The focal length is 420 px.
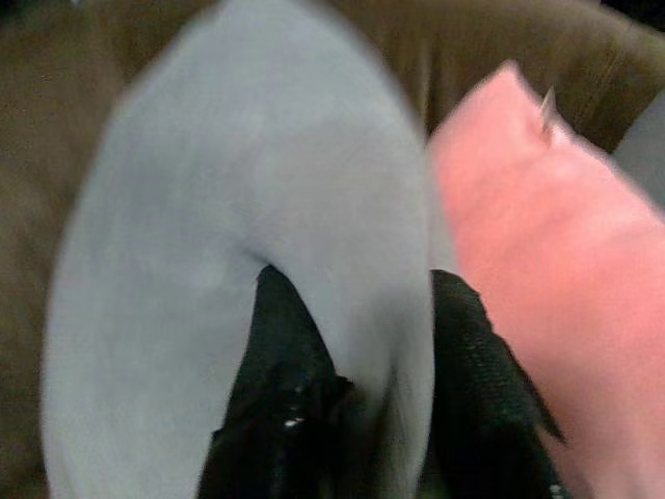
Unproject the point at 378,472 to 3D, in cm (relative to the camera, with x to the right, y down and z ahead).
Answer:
(0.6, 3.3, 6.0)

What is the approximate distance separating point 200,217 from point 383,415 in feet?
0.213

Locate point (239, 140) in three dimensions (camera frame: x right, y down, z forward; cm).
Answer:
(-2.2, -2.4, 9.7)

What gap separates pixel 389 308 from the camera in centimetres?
6.3

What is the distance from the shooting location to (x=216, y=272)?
98 mm

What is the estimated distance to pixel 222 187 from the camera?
0.316 ft

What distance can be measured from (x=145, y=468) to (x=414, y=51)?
0.369 metres

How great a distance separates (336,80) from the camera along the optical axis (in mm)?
100

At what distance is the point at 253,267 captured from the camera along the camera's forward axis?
8.8cm

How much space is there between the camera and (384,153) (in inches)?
3.06

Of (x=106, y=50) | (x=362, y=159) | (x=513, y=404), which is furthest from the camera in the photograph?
(x=106, y=50)

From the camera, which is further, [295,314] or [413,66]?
[413,66]

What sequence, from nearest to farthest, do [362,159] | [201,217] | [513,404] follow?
[513,404]
[362,159]
[201,217]

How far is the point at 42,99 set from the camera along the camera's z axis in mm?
333

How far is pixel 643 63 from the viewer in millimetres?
354

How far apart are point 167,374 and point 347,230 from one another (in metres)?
0.063

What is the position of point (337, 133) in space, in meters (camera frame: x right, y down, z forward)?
(0.001, -0.022, 0.084)

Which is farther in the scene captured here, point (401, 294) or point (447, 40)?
point (447, 40)

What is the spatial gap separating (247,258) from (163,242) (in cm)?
3.5

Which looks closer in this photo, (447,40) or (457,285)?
(457,285)

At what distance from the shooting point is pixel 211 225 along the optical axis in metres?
0.099

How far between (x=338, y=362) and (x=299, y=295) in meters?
0.012
